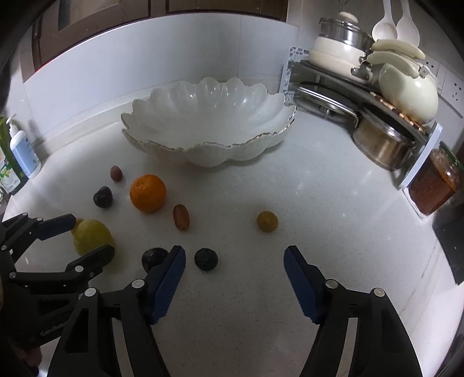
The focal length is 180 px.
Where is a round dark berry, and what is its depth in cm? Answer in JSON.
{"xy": [206, 258], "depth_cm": 15.6}
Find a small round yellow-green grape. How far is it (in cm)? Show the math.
Location: (267, 221)
Opposite edges: (267, 210), (267, 233)
Size in the image = 233 − 210 = 23 px
Physical size ≈ 2.3 cm
Distance = focal length × physical size / size in the image = 180 × 2.3 / 23 = 18.0 cm
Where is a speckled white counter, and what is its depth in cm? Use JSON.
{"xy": [261, 280], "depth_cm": 15.7}
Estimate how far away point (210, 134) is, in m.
0.293
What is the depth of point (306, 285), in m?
0.074
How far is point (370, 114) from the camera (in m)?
0.248
